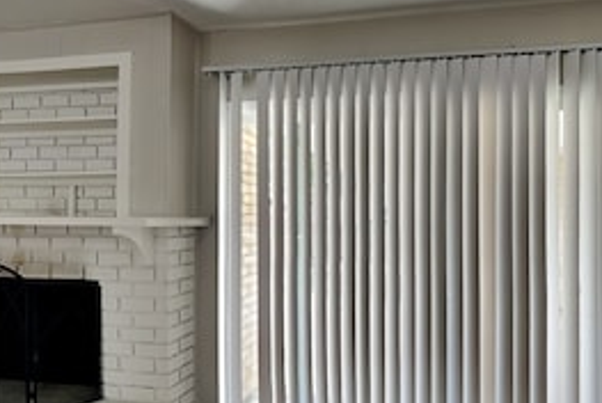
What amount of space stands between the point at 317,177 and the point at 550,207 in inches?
45.2

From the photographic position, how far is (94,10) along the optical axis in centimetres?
286

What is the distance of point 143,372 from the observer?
2825mm

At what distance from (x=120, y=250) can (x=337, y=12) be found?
65.7 inches

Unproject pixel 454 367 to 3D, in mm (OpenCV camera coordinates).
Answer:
(762, 804, 2366)

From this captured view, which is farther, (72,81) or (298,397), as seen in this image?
(72,81)

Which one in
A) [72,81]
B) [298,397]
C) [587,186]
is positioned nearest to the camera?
[587,186]

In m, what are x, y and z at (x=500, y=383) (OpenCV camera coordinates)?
(0.96, 0.86, 2.28)

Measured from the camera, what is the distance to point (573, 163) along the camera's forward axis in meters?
2.22

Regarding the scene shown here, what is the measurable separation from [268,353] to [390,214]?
38.1 inches

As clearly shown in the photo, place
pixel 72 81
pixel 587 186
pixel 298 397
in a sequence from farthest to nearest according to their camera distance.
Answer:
1. pixel 72 81
2. pixel 298 397
3. pixel 587 186

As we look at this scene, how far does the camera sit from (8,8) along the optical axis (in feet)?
9.51

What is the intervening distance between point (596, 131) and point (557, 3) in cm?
64

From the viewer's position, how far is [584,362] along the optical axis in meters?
2.16

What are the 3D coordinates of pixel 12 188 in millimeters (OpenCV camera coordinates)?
(-1599, -53, 3389)

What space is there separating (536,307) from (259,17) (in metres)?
1.99

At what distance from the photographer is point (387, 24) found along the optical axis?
2.64 m

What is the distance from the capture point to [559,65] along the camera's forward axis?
2298 millimetres

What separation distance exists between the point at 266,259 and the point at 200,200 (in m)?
0.54

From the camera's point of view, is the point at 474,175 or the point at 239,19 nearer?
the point at 474,175

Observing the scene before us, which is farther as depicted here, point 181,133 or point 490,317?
point 181,133

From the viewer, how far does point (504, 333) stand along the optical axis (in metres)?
2.28

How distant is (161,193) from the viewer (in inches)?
110
